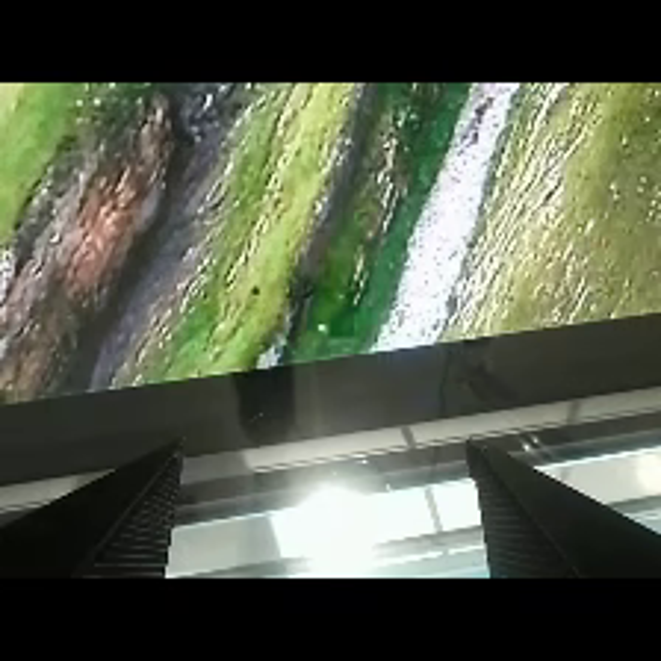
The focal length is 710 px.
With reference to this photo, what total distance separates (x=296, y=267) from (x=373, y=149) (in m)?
0.067

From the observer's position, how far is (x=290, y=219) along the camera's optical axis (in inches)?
13.43

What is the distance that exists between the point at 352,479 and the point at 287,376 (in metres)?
0.062

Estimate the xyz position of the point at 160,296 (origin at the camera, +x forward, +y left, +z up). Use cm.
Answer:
(34.5, 7.1, 2.2)

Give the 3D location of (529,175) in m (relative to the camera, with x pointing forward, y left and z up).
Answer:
(0.342, -0.107, 0.081)

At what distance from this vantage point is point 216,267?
344mm

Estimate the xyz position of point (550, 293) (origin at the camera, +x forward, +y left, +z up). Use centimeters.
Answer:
(35.4, -12.1, 2.4)

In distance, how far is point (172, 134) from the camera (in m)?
0.330

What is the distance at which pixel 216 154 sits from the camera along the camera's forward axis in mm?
333

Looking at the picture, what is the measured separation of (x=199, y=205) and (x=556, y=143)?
0.569 ft

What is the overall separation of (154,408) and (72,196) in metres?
0.110

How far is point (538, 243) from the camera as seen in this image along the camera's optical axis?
349 millimetres

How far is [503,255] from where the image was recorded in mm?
349

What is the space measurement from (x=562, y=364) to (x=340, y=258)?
12.4 cm

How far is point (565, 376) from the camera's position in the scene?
356 millimetres

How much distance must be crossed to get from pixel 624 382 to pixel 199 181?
9.15 inches

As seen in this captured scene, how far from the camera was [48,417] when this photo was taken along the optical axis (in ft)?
1.154

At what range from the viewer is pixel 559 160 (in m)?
0.341
